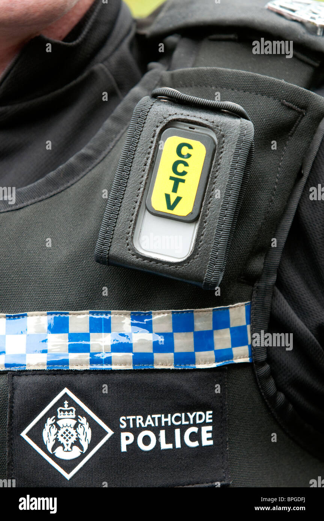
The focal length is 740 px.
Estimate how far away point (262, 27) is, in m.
0.507
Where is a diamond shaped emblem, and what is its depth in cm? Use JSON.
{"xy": [66, 433], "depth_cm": 46.7}
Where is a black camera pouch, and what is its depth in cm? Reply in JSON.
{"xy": [178, 187], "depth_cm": 45.2}
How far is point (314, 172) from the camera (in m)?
0.491
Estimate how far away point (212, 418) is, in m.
0.480
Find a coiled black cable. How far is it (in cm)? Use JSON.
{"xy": [199, 101], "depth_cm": 45.1}
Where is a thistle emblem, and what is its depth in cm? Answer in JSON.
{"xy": [67, 434], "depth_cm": 46.7}
